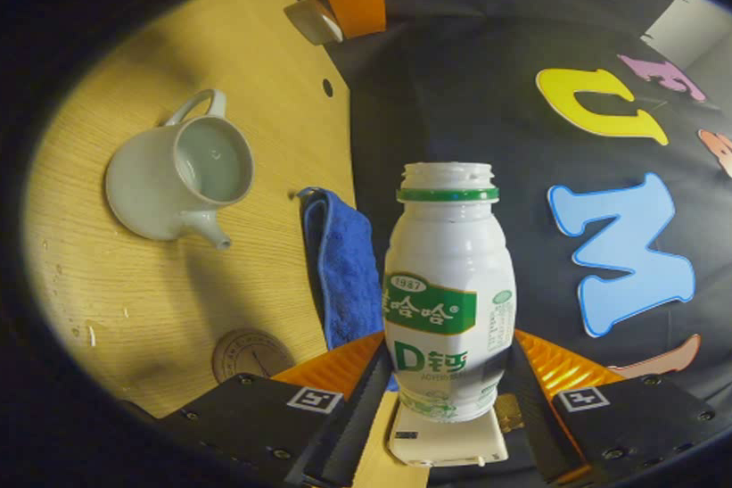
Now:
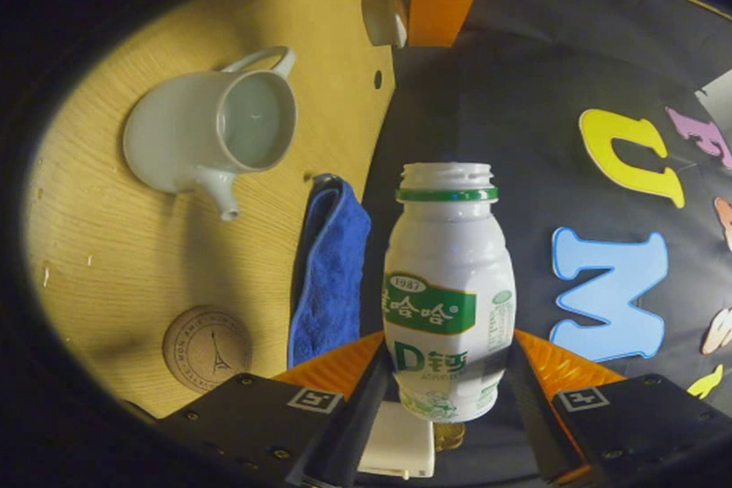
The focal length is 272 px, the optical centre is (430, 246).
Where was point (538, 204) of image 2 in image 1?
[525, 168]
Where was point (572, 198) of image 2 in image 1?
[555, 155]
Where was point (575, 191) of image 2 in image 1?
[555, 148]
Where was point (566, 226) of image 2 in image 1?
[558, 183]
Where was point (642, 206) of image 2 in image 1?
[627, 150]
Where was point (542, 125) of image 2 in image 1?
[502, 92]
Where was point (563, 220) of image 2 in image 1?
[553, 178]
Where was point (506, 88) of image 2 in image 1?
[457, 65]
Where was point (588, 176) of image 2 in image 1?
[564, 131]
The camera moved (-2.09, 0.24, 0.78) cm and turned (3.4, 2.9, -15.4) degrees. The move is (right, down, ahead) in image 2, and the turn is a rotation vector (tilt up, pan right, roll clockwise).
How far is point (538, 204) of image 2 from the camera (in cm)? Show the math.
Match in image 1: (525, 168)
Lens distortion: too large to triangulate
Depth ≈ 45.2 cm
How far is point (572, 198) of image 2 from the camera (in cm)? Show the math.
Match in image 1: (555, 155)
Lens distortion: too large to triangulate
Depth ≈ 44.7 cm
